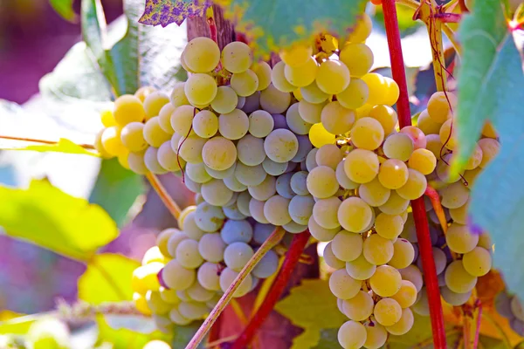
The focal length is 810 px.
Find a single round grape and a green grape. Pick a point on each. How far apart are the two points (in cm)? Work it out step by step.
Single round grape: at (202, 54), depth ≈ 31.1 cm
Green grape: at (361, 166), depth ≈ 30.2 cm
Offset in the image plane ≈ 7.4 cm
Depth offset = 31.1 - 30.2 = 0.9 cm
Distance = √(offset in the image plane² + depth offset²) = √(7.4² + 0.9²) = 7.5 cm
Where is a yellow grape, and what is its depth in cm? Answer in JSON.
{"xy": [355, 215], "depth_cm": 30.5}
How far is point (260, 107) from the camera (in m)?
0.333
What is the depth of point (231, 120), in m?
0.321
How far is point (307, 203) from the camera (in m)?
0.329
